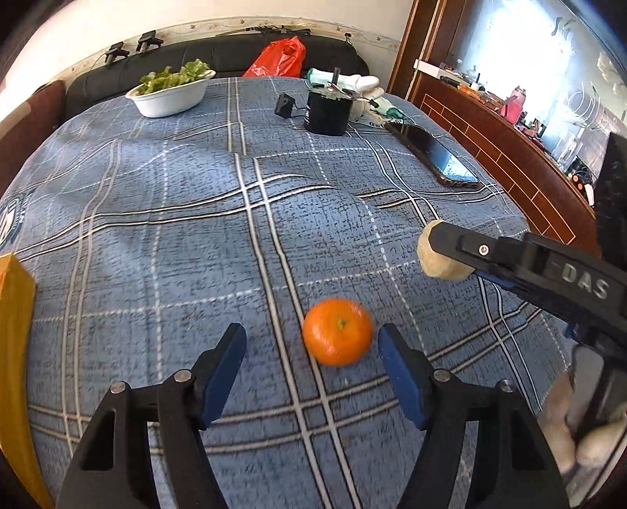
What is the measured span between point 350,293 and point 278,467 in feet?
0.367

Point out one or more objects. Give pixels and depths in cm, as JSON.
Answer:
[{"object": "black pot", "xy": [327, 112], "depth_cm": 24.7}, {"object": "pale fruit chunk", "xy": [431, 263], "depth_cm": 13.5}, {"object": "phone", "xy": [431, 153], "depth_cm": 27.3}, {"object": "blue checked cloth", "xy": [176, 235], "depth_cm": 15.1}, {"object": "orange", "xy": [338, 331], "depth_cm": 10.6}]

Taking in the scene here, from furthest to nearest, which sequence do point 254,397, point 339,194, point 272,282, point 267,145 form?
point 267,145, point 339,194, point 272,282, point 254,397

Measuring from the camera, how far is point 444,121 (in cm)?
83.8

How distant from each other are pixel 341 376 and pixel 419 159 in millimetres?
271

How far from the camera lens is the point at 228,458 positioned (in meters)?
0.084

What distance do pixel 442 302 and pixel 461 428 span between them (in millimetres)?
128

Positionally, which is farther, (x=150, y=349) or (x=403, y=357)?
(x=150, y=349)

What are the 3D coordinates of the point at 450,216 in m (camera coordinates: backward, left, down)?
(-0.199, -0.131, -0.045)

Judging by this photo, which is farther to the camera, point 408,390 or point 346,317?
point 346,317

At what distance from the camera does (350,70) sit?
1034mm

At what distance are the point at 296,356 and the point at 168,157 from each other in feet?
0.670

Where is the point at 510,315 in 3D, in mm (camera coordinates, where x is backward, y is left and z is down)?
(-150, -168, 45)

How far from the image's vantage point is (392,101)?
16.56 inches

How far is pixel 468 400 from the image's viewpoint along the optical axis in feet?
0.172

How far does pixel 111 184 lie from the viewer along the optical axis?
0.170 meters

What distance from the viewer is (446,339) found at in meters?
0.140

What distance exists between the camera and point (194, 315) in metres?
0.125
